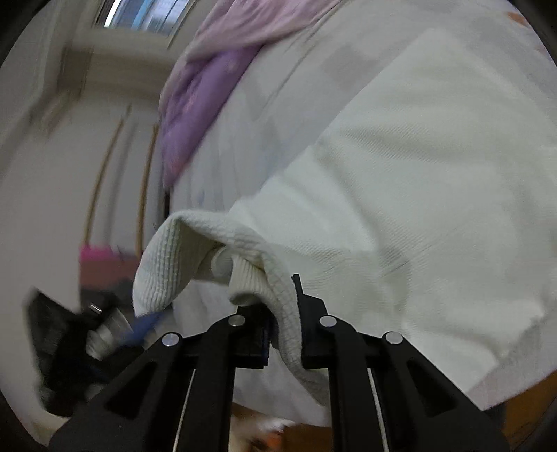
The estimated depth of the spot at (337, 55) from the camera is 253 mm.
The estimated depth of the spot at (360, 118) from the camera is 191 mm.
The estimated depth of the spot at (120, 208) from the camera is 1632 mm.
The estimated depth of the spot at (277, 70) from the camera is 399 mm.
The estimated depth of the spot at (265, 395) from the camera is 291 mm.
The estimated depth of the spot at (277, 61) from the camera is 405 mm.
